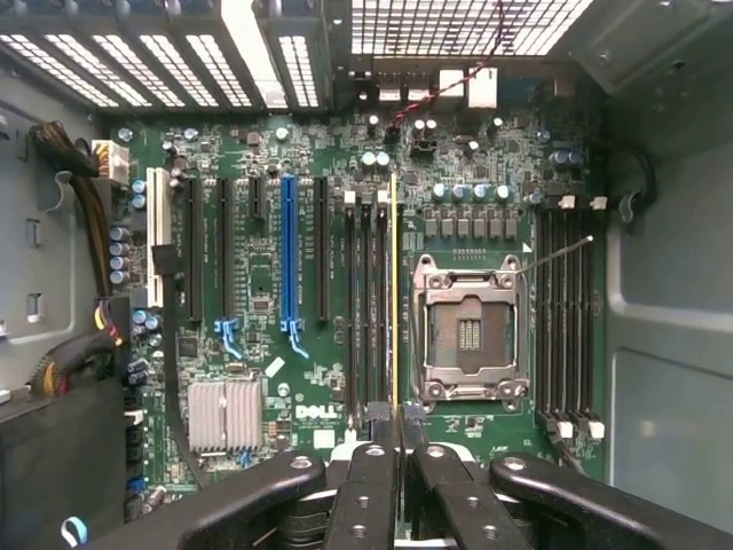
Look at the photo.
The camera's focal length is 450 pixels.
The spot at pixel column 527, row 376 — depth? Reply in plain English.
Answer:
The spot at pixel column 527, row 376 is at a depth of 295mm.
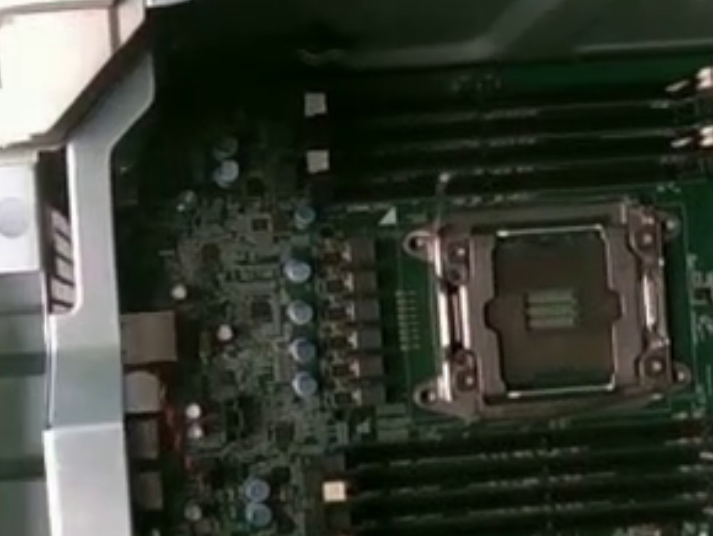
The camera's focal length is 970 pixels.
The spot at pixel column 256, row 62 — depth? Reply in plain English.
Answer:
The spot at pixel column 256, row 62 is at a depth of 341mm.
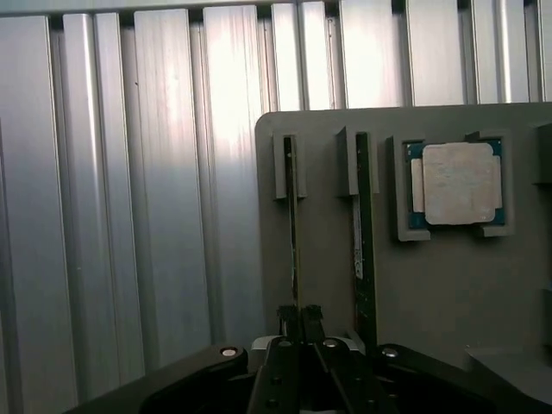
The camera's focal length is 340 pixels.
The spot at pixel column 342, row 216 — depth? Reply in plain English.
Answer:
The spot at pixel column 342, row 216 is at a depth of 189mm.
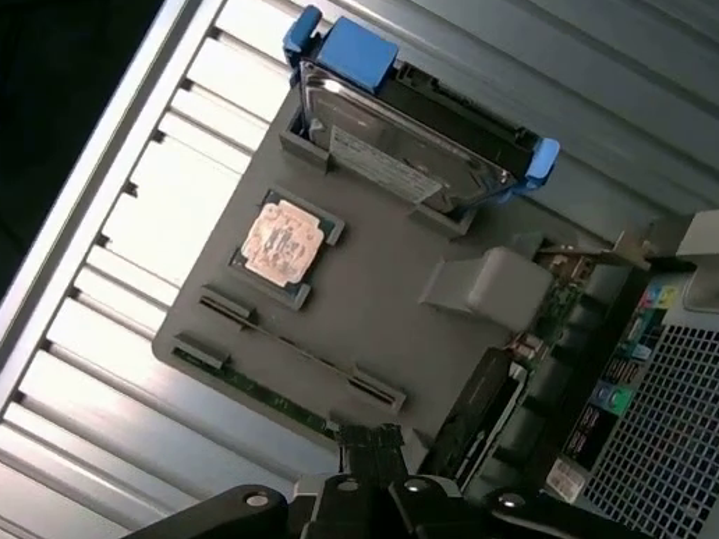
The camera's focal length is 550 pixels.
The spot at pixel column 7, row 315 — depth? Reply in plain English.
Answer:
The spot at pixel column 7, row 315 is at a depth of 353mm.
